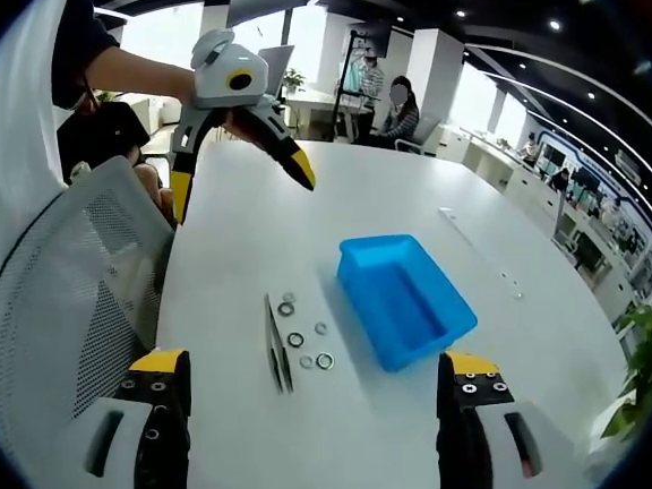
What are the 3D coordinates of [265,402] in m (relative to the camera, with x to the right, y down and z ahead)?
(-0.054, 0.144, 0.179)

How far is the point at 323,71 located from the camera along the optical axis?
10.558 feet

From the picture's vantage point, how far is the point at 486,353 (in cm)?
25.1

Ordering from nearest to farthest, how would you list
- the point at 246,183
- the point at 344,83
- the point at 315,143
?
the point at 246,183
the point at 315,143
the point at 344,83

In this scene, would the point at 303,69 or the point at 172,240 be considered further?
the point at 303,69

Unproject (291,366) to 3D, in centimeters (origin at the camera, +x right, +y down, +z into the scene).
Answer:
(-3.3, 12.1, 21.4)

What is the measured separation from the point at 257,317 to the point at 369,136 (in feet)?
7.411

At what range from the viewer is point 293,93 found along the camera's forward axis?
2.443m

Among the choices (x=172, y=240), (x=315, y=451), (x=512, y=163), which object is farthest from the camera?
(x=512, y=163)

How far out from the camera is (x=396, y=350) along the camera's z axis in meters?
0.202

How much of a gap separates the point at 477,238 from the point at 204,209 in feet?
1.920

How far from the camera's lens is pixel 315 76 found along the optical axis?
3246 mm

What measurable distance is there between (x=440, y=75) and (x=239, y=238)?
4414 millimetres

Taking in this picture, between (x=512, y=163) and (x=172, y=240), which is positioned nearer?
(x=172, y=240)

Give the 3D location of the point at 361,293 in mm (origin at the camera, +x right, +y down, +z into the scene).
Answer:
(40, 55, 261)

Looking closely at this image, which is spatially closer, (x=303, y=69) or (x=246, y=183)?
(x=246, y=183)

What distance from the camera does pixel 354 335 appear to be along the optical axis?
0.255 metres

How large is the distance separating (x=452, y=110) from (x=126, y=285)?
514.3 centimetres

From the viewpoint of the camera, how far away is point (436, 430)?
0.562ft

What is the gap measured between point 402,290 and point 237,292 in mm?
219

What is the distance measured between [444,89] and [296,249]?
175.94 inches

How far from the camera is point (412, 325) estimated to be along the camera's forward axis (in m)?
0.275

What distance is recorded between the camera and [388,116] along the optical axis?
213.0cm
